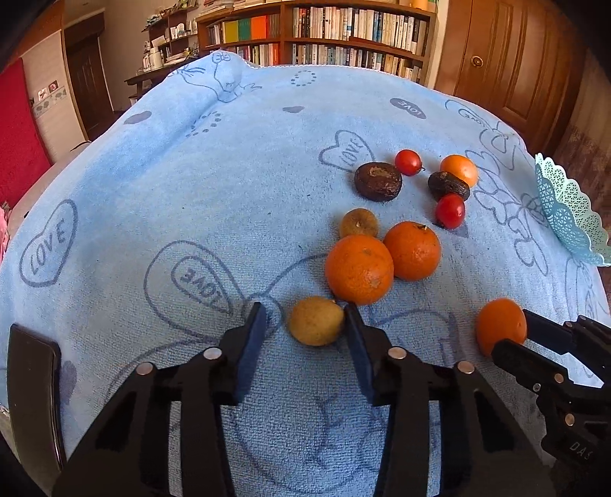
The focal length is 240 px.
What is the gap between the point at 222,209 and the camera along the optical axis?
0.557 ft

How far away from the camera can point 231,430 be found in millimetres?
83

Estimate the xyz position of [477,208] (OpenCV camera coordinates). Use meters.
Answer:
(0.180, -0.043, 0.189)

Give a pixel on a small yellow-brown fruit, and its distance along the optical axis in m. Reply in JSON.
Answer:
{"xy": [315, 322], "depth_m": 0.105}

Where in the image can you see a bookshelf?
(324,34)

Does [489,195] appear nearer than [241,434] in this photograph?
No

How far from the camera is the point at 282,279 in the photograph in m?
0.138

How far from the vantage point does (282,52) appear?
3.379ft

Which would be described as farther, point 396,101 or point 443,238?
point 396,101

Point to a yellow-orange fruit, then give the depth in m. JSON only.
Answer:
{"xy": [458, 170], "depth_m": 0.186}

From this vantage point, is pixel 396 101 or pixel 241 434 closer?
pixel 241 434

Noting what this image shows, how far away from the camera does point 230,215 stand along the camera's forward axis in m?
0.166

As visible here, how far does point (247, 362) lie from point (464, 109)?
1.968 ft

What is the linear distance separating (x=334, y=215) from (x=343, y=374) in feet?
0.358

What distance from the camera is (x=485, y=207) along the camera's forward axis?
0.191m

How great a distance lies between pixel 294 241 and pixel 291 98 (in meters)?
0.278

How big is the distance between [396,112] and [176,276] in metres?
0.365

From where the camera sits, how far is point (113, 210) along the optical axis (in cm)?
15.2

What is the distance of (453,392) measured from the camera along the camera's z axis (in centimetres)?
5.6

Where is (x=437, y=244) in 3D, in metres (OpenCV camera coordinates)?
(0.082, -0.004, 0.127)
